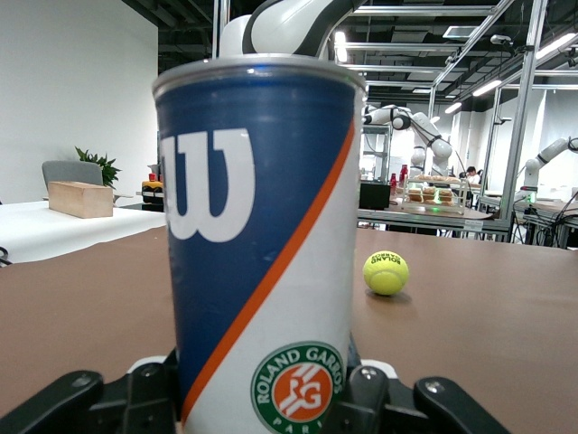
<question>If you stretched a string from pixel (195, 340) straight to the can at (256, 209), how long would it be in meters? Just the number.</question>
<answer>0.046</answer>
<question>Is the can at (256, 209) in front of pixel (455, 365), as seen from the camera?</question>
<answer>Yes</answer>
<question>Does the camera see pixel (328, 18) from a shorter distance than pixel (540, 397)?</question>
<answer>Yes</answer>
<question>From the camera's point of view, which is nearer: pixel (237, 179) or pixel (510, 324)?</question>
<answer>pixel (237, 179)</answer>
